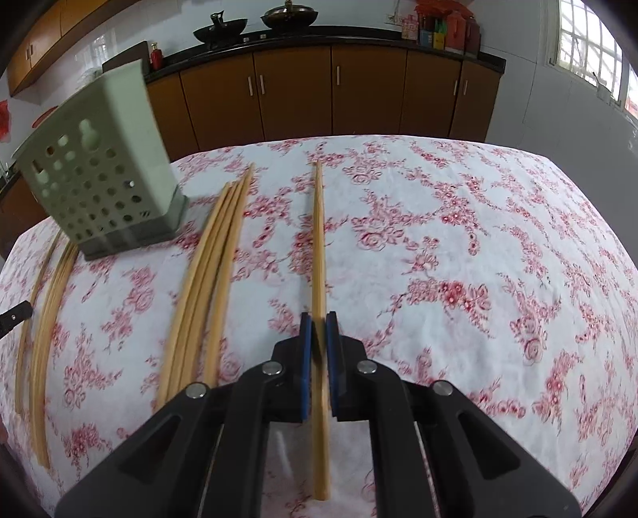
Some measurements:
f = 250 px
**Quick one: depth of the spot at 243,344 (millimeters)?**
Roughly 125 mm from the viewpoint.

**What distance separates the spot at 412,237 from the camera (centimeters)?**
Somewhere near 17.3 cm.

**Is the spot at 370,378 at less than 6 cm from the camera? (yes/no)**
no

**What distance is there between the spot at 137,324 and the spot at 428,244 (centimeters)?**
About 21.4 cm.

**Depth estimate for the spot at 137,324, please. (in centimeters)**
12.9 cm.

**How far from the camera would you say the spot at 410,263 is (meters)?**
Roughly 0.158 m.

